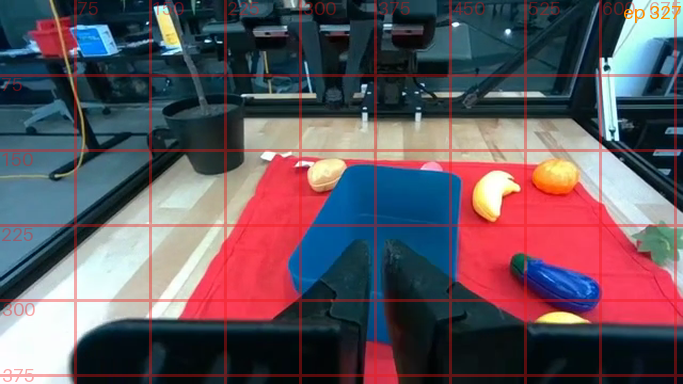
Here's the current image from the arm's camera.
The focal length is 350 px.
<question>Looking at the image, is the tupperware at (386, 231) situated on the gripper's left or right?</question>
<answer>right</answer>
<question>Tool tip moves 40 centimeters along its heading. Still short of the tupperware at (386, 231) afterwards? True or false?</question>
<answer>false</answer>
